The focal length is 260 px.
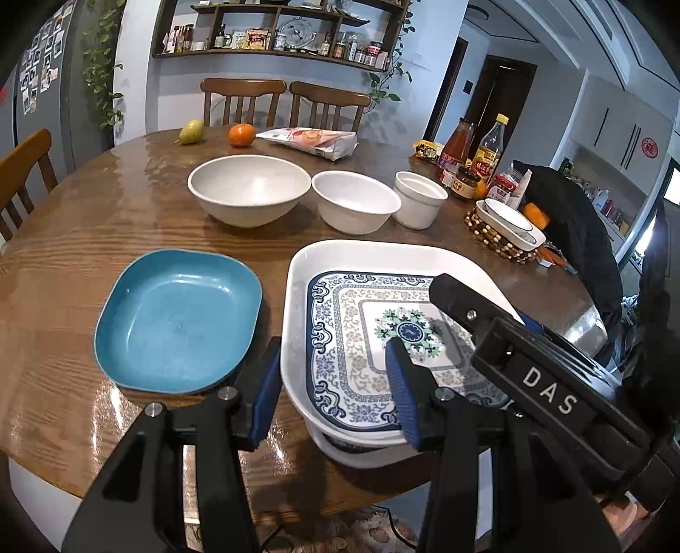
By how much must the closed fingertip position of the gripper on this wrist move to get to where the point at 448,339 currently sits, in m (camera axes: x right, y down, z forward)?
(0.064, 0.002, 0.012)

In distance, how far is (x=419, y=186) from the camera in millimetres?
385

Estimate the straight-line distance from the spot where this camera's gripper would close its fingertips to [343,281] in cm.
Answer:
5.3

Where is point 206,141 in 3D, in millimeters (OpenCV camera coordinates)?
(-318, -322, 493)

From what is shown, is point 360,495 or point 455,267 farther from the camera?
point 455,267

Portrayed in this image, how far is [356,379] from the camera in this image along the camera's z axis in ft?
0.41

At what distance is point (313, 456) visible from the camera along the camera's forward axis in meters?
0.14

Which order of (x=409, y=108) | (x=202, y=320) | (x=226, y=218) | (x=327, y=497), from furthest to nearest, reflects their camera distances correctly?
(x=409, y=108) → (x=226, y=218) → (x=202, y=320) → (x=327, y=497)

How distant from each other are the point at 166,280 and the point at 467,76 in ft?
12.72

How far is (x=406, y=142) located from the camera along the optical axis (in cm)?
156.4

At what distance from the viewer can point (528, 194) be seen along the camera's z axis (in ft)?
1.85

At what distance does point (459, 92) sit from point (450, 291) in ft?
12.34

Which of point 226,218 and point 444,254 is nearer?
point 444,254

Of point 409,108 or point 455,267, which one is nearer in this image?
point 455,267

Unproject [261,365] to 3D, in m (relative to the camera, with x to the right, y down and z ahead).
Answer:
(-0.031, 0.034, 0.095)

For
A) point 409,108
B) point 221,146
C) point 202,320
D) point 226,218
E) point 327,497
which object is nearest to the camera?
point 327,497

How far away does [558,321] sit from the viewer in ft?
1.00

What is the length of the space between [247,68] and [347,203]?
1.31 metres

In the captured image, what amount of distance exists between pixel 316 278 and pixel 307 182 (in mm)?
154

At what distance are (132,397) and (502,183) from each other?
0.72 metres

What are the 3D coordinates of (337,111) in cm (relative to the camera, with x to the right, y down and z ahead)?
(-2.2, -88.8, 119.3)

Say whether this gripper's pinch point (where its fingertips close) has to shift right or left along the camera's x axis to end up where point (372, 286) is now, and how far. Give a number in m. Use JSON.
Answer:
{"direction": "right", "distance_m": 0.021}

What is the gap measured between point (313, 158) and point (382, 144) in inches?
14.33

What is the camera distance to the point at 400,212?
0.36 meters

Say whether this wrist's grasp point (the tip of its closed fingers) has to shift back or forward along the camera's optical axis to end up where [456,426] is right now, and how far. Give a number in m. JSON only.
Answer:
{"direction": "back", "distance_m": 0.069}

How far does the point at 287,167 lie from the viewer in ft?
1.01

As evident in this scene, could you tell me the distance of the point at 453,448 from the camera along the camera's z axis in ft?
0.18
